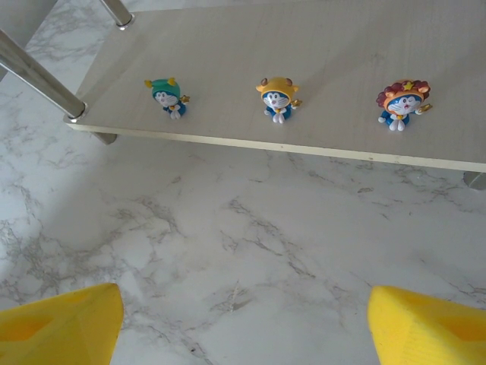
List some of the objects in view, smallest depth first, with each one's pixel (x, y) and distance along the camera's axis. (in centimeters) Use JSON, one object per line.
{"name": "figurine with yellow hat", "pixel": [399, 99], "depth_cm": 23.6}
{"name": "figurine with yellow hat", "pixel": [277, 93], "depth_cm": 26.9}
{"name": "figurine with green hat", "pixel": [166, 92], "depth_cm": 30.5}

